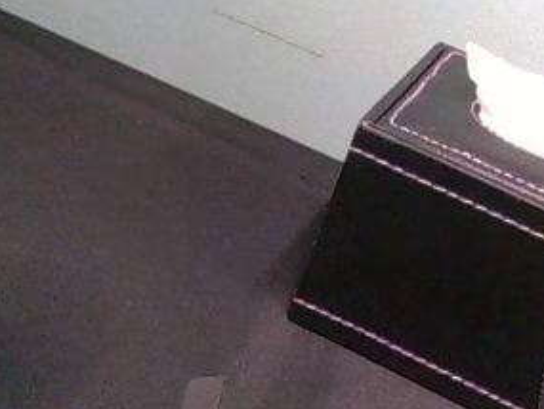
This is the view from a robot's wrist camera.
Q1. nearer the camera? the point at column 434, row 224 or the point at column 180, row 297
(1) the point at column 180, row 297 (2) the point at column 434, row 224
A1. 2

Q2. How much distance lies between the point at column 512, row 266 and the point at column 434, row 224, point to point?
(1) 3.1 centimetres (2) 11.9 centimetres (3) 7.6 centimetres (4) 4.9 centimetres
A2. 1

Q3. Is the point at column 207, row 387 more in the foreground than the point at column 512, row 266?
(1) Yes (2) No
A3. 1

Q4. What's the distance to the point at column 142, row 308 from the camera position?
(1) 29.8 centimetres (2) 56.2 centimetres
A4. 1

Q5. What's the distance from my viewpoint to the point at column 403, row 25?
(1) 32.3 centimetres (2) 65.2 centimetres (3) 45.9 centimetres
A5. 2

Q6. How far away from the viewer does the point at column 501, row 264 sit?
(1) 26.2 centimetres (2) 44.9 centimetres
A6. 1

